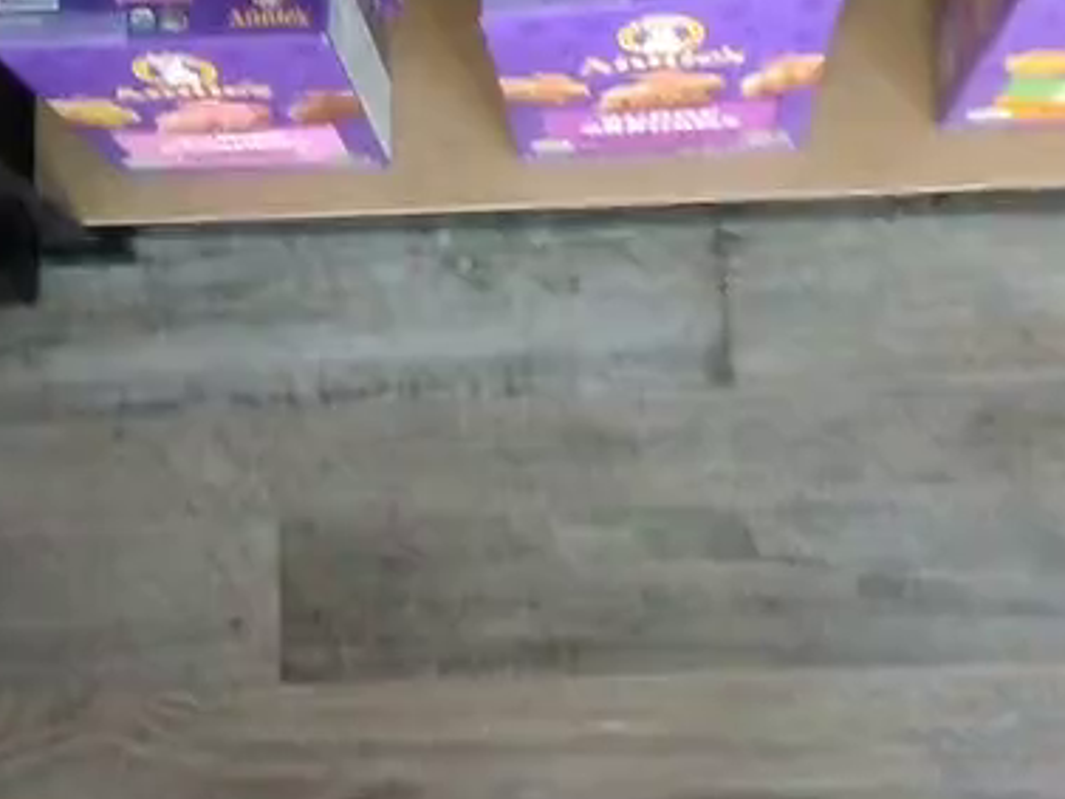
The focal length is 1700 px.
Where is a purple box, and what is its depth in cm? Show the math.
Pixel: (653, 23)
Edge pixels: (488, 42), (837, 13)
Apparent size = √((837 - 488)² + (42 - 13)²) = 350 px
Real size ≈ 13.6 cm
Depth = focal length × real size / apparent size = 1700 × 13.6 / 350 = 66.1 cm
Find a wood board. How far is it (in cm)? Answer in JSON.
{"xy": [879, 145], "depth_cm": 82.7}
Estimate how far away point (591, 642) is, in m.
0.858
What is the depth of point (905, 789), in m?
0.823
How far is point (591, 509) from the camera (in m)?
0.872
